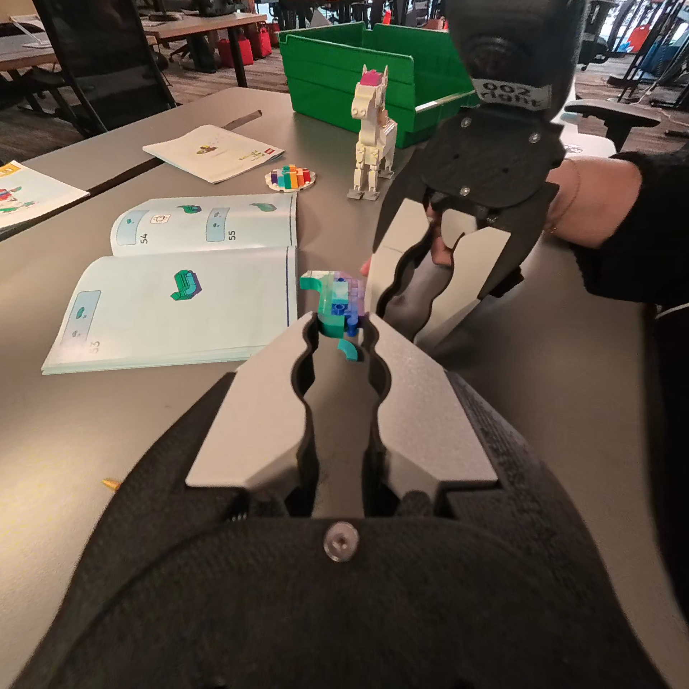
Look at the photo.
1. Estimate the distance from the camera to the spot at pixel (668, 100). (in m) Roughly is fine. Number only.
3.4
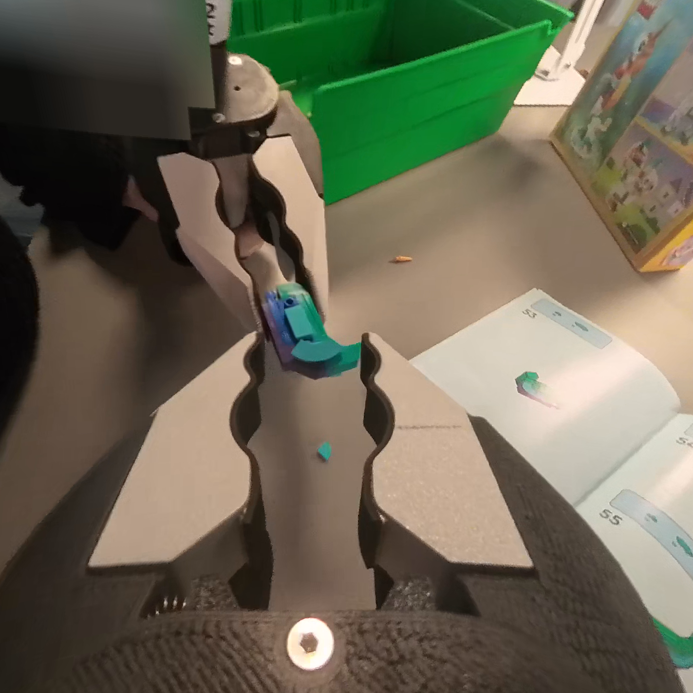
2. Estimate the distance from the camera to the spot at pixel (598, 181). (in m) Roughly is fine. Number only.
0.4
